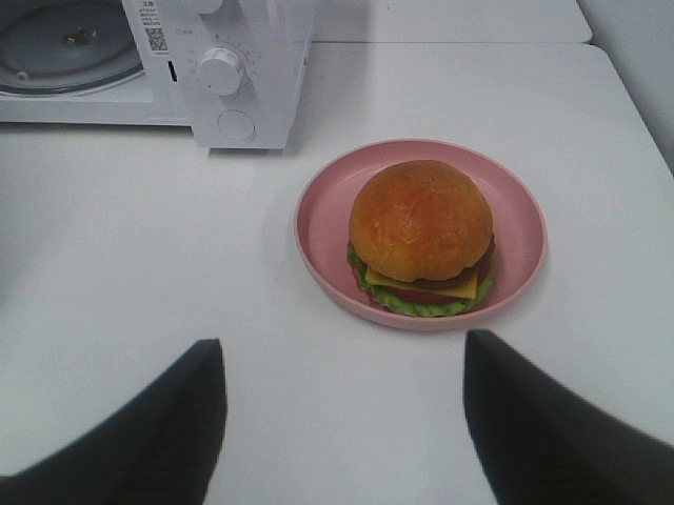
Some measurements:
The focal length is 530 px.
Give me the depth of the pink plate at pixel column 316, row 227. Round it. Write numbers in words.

Forty-six centimetres.

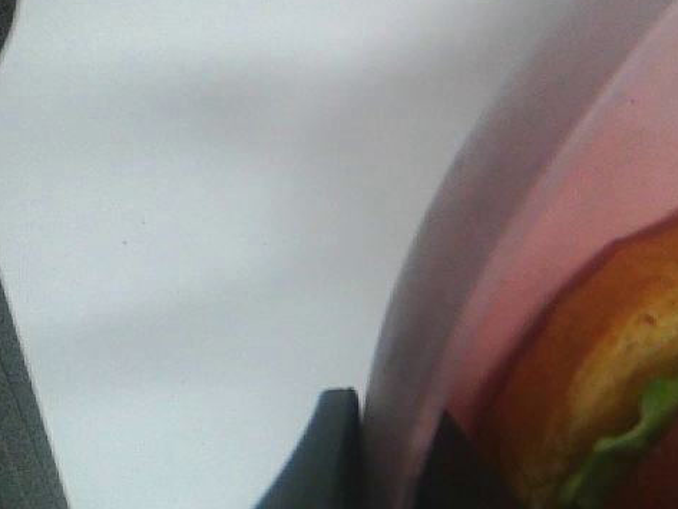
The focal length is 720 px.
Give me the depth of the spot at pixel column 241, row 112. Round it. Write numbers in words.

Twenty-one centimetres.

